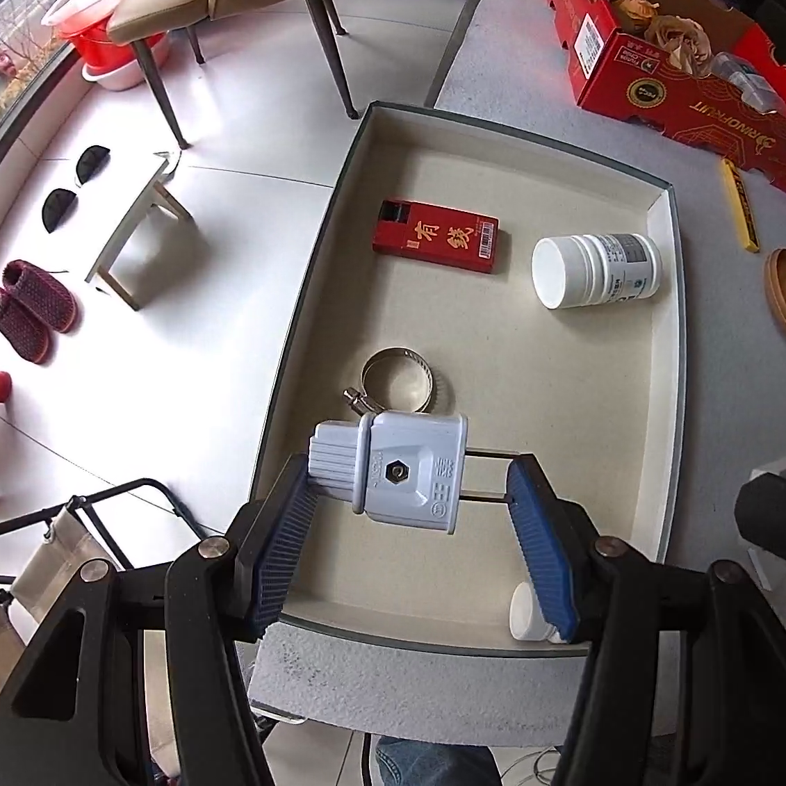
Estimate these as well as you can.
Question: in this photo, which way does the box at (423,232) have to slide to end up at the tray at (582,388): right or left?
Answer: right

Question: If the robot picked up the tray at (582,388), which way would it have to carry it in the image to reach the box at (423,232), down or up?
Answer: up

